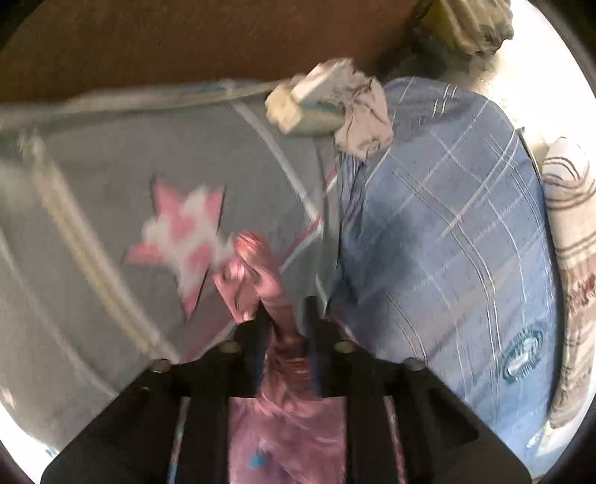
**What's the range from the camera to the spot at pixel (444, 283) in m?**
0.250 m

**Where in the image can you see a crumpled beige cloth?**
(364, 118)

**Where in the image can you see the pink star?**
(182, 234)

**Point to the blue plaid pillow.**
(440, 231)

